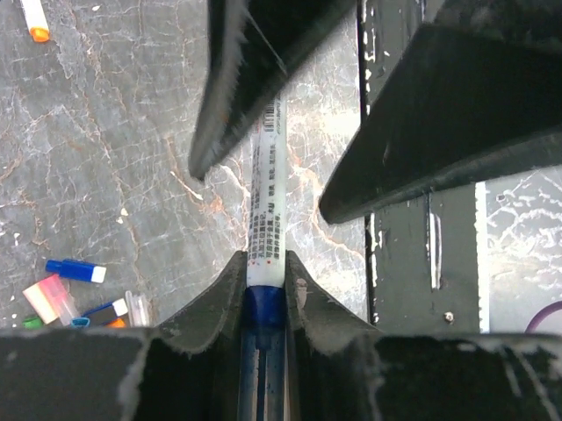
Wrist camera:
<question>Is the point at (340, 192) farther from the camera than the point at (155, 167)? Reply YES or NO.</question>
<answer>NO</answer>
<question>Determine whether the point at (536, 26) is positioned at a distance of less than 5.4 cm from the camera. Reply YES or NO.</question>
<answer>NO</answer>
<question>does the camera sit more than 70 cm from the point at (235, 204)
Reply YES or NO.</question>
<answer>NO</answer>
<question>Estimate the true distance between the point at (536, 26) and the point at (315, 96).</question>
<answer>27.1 cm</answer>
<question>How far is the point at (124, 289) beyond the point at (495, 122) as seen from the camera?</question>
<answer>21.7 cm</answer>
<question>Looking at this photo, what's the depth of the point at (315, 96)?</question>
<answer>34.0 cm</answer>
